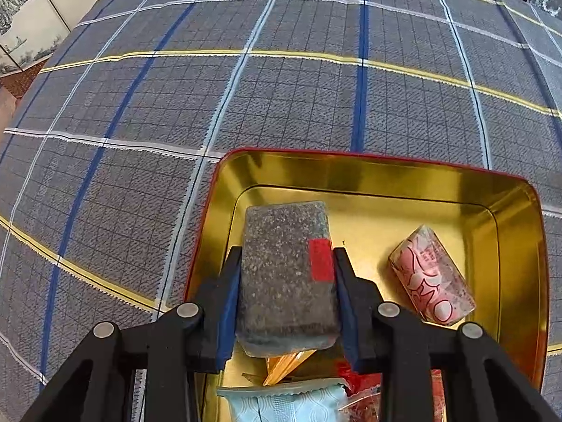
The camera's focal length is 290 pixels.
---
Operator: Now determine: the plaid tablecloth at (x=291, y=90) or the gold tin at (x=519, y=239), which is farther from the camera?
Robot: the plaid tablecloth
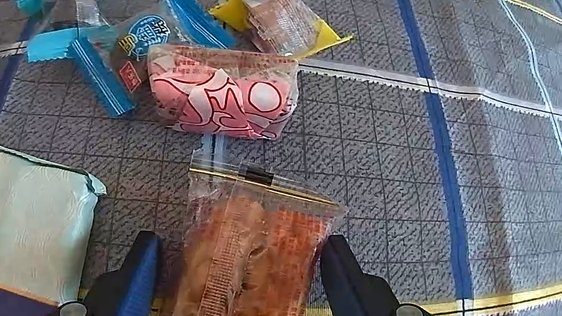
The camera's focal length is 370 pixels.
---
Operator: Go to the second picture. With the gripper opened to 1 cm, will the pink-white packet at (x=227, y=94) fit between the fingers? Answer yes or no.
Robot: no
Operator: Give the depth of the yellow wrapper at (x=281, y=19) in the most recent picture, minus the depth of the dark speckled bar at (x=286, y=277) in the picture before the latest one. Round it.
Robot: 5 cm
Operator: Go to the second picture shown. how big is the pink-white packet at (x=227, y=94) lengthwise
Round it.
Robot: 5 cm
